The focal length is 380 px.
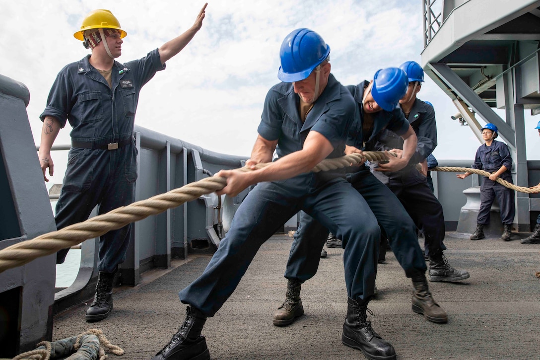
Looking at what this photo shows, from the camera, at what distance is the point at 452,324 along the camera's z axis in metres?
2.11

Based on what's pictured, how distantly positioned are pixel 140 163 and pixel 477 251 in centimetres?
381

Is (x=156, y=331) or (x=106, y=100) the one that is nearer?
(x=156, y=331)

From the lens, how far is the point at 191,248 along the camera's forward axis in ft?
14.5

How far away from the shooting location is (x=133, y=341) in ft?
6.14

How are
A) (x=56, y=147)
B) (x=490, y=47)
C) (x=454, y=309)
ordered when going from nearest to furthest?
(x=454, y=309), (x=56, y=147), (x=490, y=47)

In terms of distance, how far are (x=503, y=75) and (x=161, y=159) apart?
591 cm

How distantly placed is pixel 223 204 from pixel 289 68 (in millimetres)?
3182

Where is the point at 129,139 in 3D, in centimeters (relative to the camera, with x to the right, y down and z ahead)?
(-91, -26, 244)

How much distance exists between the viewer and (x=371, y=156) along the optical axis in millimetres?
2236

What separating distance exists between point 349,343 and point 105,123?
187cm

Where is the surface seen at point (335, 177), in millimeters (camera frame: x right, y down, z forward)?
(348, -13, 2014)

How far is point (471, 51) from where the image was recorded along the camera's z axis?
652 centimetres

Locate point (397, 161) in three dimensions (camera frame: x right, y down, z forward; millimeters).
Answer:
(844, -121, 2494)

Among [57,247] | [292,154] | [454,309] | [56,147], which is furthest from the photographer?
[56,147]

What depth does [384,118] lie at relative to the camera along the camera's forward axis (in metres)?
2.31

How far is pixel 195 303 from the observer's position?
1640 millimetres

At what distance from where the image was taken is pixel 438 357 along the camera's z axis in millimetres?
1695

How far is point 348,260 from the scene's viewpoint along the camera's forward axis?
1.82 metres

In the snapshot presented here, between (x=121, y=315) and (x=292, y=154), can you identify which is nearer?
(x=292, y=154)

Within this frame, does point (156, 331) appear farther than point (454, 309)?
No

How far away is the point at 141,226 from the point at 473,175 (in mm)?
5491

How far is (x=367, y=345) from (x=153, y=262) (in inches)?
96.6
